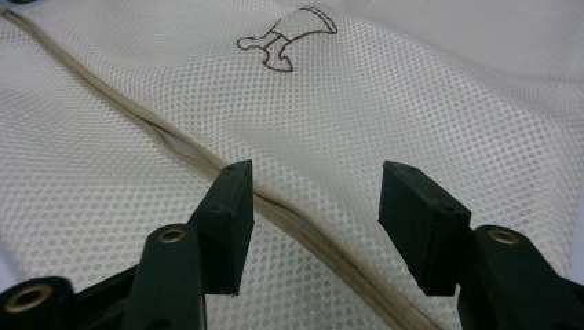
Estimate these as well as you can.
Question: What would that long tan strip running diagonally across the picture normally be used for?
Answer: Fastening two edges together

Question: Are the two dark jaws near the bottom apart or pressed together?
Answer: They are apart.

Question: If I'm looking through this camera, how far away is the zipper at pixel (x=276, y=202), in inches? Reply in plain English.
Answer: That's 5.7 inches.

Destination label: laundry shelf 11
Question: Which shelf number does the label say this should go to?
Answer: Shelf 11

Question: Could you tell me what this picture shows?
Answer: A white mesh fabric item with a beige zipper and a brown outline design lies in front of a gripper.

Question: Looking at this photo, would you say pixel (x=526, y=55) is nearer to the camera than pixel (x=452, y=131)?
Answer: Nope.

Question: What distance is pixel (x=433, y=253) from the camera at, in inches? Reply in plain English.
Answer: 2.9 inches from the camera.

